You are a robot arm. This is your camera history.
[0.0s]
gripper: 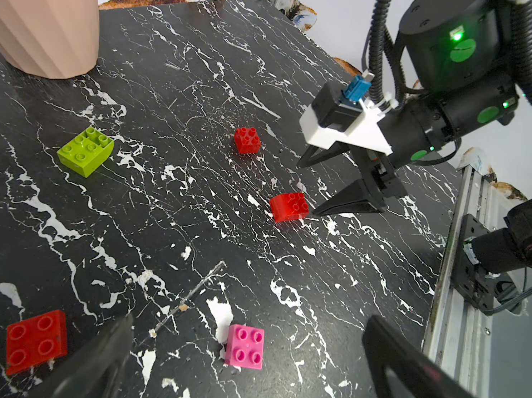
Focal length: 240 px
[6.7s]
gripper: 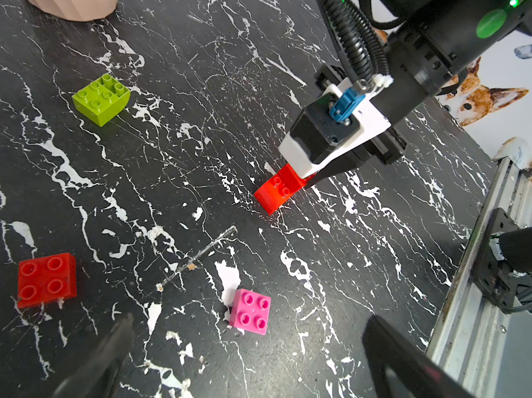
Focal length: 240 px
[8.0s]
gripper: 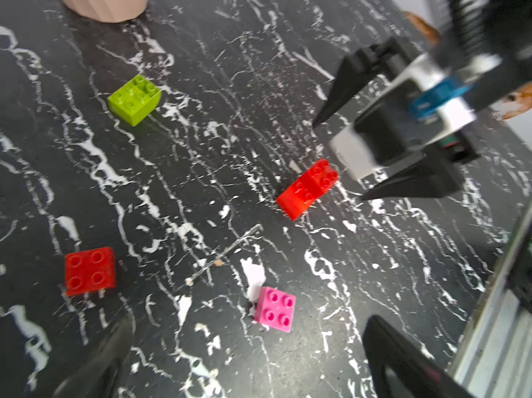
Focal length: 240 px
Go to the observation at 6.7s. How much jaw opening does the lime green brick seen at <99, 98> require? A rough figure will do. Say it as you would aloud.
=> fifty-one millimetres
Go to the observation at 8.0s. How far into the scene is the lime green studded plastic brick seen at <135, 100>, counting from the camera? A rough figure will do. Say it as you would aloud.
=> two hundred sixty-six millimetres
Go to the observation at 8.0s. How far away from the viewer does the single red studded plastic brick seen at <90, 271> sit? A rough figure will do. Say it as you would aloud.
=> two hundred one millimetres
